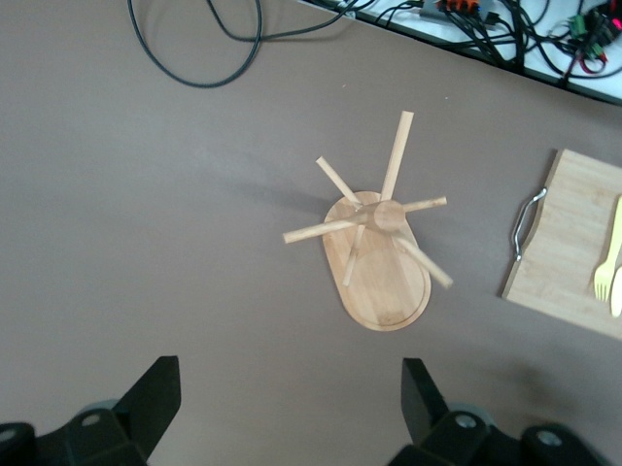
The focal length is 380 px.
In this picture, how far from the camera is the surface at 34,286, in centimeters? Approx. 59.3 cm.
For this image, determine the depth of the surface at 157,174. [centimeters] Approx. 58.1 cm.
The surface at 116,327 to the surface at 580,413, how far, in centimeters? Approx. 74.5 cm.
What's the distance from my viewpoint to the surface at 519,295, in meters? Approx. 0.563 m.
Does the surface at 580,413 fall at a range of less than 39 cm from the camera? No.
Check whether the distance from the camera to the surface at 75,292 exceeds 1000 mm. No.
